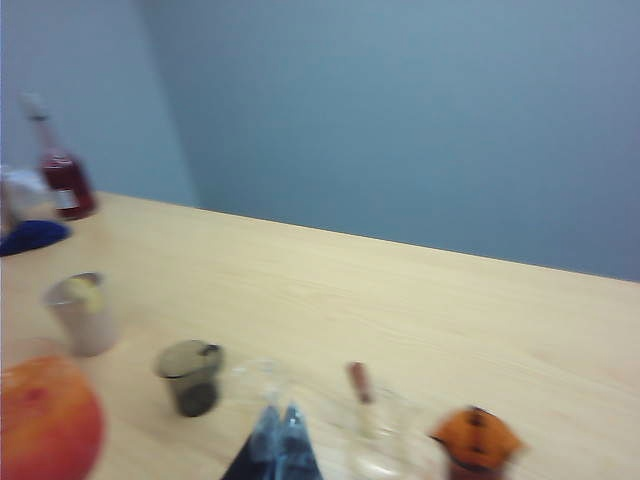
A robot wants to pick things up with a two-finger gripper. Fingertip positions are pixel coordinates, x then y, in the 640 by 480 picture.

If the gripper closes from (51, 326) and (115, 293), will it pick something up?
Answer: Yes

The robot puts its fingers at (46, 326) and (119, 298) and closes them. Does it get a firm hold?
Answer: Yes

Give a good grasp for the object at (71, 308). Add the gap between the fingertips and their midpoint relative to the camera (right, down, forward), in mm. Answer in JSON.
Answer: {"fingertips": [[44, 320], [116, 291]], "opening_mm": 90, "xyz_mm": [-324, 90, 607]}

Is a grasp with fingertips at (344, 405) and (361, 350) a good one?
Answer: No

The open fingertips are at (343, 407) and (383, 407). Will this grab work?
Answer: Yes

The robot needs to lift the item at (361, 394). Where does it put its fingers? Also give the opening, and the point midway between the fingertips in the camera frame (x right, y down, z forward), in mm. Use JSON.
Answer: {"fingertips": [[344, 404], [379, 395]], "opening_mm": 38, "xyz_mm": [38, 167, 472]}

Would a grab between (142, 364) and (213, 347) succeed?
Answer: No

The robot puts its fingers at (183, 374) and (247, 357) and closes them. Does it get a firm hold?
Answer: No

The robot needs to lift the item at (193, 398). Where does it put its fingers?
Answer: [[153, 393], [233, 360]]

